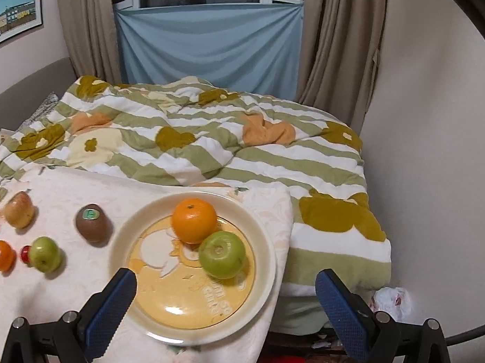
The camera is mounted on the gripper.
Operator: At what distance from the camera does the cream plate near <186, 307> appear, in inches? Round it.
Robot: 9 inches.
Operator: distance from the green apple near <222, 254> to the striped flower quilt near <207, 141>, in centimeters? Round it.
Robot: 52 centimeters.
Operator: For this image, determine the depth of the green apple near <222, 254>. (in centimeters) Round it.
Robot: 21 centimeters.
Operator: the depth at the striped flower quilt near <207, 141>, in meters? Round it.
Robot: 0.66 meters.
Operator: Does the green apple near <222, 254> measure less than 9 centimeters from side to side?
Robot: Yes.
